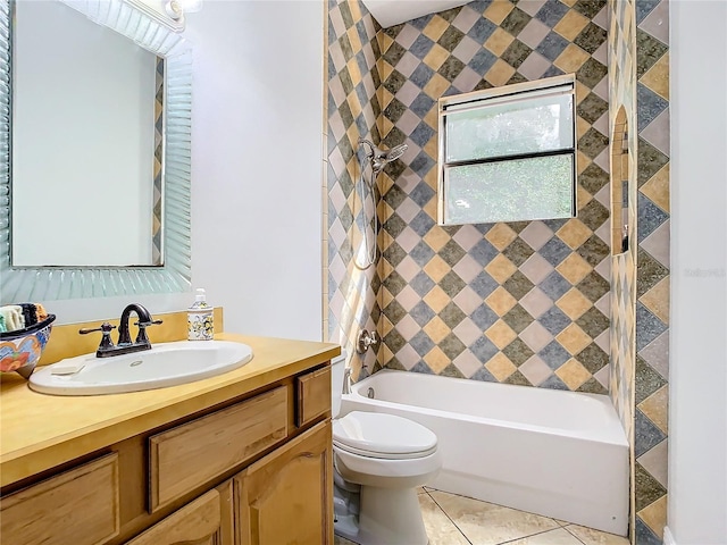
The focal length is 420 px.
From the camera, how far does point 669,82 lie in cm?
156

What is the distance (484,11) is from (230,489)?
2.96 meters

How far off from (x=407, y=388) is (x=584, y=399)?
105 cm

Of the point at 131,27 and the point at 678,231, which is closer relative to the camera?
the point at 131,27

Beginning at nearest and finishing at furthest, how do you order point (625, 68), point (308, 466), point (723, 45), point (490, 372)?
1. point (308, 466)
2. point (723, 45)
3. point (625, 68)
4. point (490, 372)

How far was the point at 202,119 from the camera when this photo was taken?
59.7 inches

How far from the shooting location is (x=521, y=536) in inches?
69.4

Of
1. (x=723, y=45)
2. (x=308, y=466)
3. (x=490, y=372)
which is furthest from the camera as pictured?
(x=490, y=372)

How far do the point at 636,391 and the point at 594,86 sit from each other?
1720mm

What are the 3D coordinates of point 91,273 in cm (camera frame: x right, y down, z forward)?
(-75, 0, 116)

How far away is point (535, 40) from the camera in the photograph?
254 centimetres

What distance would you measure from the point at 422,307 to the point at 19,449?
2451mm

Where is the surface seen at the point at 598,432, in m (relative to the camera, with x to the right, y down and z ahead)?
(1.08, 0.74, 1.94)

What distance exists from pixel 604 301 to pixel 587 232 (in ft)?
1.33

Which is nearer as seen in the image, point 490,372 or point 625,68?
point 625,68

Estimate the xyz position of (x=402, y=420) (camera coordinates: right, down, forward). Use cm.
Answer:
(17, 65, 185)

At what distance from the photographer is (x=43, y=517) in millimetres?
548

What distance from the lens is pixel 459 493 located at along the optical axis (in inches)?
81.9

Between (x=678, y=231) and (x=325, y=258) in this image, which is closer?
(x=678, y=231)

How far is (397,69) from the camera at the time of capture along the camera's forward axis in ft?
9.68

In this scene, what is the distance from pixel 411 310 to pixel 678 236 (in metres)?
1.63

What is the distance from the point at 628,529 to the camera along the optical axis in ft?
5.77

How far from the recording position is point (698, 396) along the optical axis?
146 centimetres
